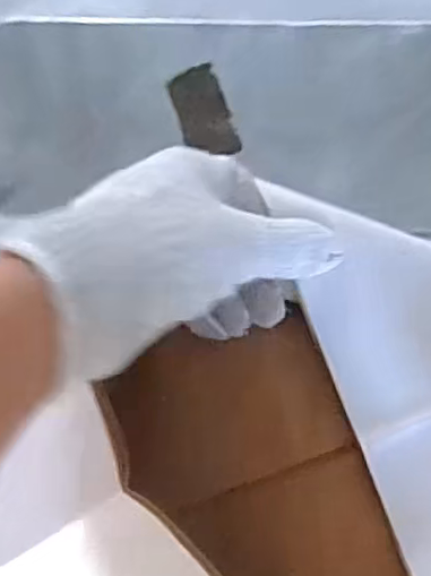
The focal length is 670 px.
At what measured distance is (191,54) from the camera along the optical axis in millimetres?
348

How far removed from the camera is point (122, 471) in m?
0.255

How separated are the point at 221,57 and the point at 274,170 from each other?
2.43 inches

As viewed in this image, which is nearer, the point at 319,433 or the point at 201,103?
the point at 319,433

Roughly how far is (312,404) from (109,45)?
0.661 feet

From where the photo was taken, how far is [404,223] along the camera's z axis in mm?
308

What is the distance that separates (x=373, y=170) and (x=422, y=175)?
2.2 centimetres

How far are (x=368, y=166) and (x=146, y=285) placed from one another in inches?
5.47

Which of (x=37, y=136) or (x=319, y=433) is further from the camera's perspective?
(x=37, y=136)

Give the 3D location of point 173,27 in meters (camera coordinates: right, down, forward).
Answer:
(-0.019, -0.123, 0.351)

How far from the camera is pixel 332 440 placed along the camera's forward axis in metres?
0.307

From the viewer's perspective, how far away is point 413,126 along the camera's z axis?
0.316 m

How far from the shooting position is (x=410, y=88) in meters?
0.318

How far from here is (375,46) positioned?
32.5 centimetres

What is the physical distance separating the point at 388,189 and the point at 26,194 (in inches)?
7.01

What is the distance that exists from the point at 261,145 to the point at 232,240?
0.096 m

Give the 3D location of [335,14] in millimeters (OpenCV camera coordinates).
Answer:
(57, -126, 333)

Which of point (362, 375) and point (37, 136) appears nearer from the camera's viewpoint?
point (362, 375)

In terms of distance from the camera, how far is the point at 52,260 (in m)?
0.207

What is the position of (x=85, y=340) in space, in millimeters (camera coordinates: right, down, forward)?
(-41, 18, 221)

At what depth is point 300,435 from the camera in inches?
12.20
